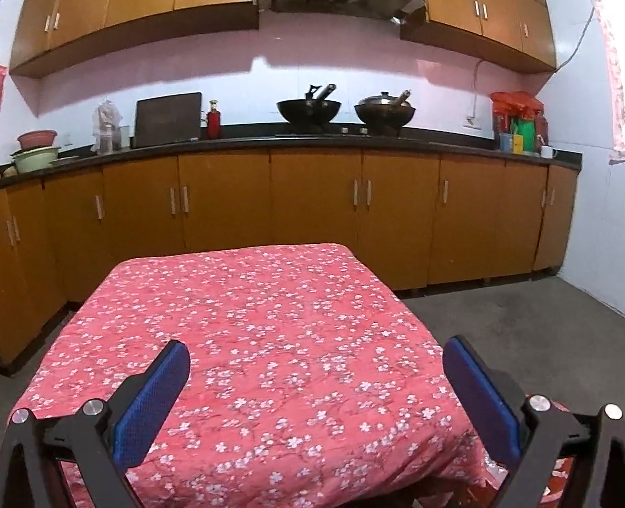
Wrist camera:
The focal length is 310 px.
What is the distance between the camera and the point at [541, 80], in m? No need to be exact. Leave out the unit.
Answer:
1.51
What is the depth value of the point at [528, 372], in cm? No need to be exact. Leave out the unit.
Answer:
89
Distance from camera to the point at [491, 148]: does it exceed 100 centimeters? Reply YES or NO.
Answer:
YES
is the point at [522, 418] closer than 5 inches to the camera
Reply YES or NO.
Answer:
YES
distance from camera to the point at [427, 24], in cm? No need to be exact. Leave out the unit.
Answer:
124
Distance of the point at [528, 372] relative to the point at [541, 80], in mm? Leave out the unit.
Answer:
2054
